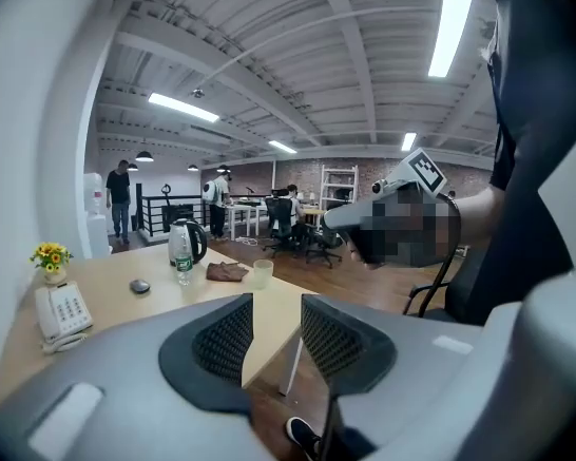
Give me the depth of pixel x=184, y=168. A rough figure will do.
15 feet
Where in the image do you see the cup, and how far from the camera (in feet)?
x=262, y=273, 2 feet
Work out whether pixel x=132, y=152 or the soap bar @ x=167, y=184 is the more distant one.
I don't see any soap bar in this image.
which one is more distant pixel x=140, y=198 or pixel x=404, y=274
pixel x=140, y=198
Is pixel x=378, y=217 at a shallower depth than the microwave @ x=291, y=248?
I can't see the microwave here.
